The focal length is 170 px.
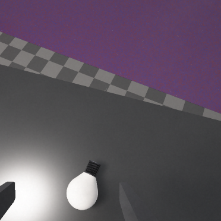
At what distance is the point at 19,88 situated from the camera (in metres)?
0.27

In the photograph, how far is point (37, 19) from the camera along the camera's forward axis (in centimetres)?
121.3

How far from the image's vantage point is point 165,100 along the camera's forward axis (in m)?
0.29

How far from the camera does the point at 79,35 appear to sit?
117.6 centimetres

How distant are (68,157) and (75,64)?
6.55 inches

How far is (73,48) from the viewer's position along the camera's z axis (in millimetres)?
1121

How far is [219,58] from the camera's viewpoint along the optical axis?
118.0 centimetres

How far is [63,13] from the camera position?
1.26 metres

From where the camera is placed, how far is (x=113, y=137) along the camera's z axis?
9.76 inches

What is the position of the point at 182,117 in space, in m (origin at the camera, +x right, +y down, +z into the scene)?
(0.108, 0.012, 0.274)

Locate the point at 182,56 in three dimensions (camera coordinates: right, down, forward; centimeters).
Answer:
(44.4, -34.0, 116.5)

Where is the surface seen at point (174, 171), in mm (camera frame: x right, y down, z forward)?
(86, 84, 236)

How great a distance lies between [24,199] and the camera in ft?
0.65
